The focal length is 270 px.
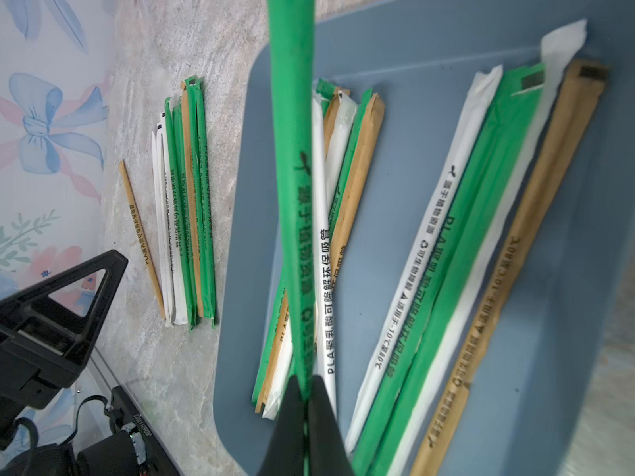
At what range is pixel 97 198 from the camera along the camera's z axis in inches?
20.06

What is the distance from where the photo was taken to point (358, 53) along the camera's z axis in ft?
0.51

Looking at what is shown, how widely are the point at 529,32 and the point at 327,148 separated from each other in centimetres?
10.8

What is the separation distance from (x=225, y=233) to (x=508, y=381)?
0.24 metres

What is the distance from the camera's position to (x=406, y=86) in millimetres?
157

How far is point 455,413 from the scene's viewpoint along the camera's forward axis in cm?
14.1

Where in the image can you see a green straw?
[293,164]

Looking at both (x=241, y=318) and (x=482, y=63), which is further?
(x=241, y=318)

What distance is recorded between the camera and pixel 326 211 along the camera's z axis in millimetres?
175

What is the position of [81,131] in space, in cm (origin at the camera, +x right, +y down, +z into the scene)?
(-42.2, -17.8, 47.1)

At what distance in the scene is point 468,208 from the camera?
5.27 inches

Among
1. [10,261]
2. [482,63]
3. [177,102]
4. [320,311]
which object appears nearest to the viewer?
[482,63]

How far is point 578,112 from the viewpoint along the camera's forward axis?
0.11m

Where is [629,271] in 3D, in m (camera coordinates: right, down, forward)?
(0.126, 0.013, 0.109)

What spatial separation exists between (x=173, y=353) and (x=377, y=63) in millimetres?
349

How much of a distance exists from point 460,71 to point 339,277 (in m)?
0.13

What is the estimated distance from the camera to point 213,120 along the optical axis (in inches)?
10.73

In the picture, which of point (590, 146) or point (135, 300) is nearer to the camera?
point (590, 146)
